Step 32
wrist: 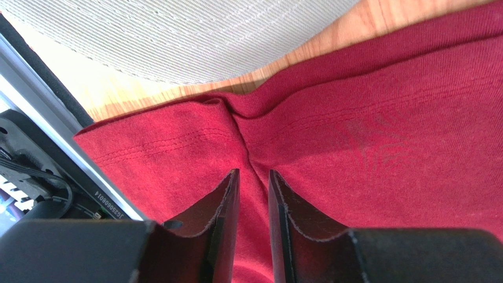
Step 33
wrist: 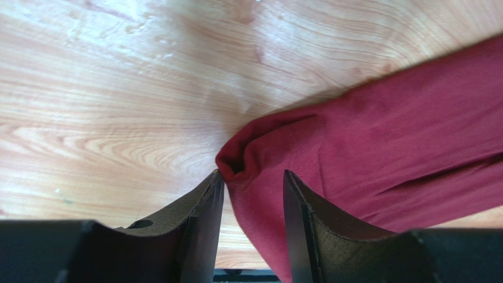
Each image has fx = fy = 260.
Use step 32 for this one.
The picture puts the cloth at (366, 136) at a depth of 14 cm.
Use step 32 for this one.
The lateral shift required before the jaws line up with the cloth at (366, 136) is 6 cm to the right.
